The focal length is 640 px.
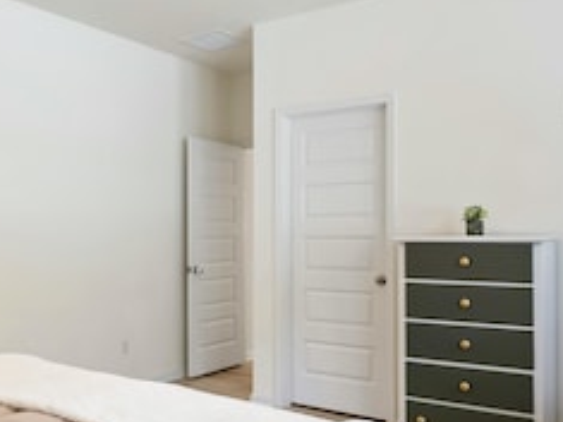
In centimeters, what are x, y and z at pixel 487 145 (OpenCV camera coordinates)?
(113, -35, 373)

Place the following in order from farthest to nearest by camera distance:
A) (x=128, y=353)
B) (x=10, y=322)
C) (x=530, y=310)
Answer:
(x=128, y=353)
(x=10, y=322)
(x=530, y=310)

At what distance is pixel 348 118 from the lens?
4265 mm

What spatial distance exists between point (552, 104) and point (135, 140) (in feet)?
9.21

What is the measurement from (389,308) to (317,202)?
2.81ft

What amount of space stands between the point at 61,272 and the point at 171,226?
114 cm

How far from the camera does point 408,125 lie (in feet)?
13.0

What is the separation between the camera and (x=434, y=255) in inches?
136

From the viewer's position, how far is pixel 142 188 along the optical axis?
4.82 metres

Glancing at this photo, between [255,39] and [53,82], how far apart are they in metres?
1.40

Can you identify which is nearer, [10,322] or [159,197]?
[10,322]

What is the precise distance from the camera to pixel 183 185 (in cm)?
519

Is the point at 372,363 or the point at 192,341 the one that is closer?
the point at 372,363

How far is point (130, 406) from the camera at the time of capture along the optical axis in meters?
1.75

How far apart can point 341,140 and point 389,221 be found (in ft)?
2.18

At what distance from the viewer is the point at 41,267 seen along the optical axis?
4.01m

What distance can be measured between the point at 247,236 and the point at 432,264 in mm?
2619

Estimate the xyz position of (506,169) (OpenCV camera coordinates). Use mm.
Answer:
(1223, -214, 3668)

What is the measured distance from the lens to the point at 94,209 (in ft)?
14.5

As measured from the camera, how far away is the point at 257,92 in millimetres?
4497

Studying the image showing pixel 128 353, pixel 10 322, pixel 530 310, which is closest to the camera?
pixel 530 310

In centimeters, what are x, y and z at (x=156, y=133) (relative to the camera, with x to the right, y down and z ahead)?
(-100, -59, 497)

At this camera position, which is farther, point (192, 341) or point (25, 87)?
point (192, 341)
